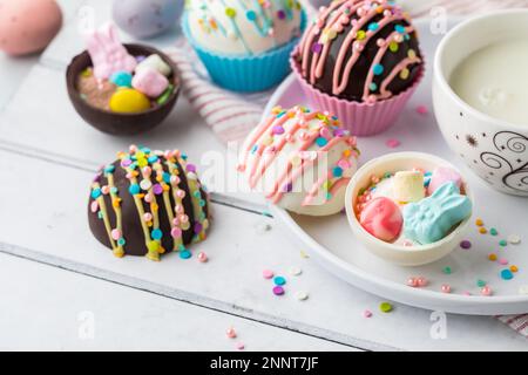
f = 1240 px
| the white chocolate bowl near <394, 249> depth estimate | 608mm |
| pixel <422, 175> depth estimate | 630mm |
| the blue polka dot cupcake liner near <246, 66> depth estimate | 727mm |
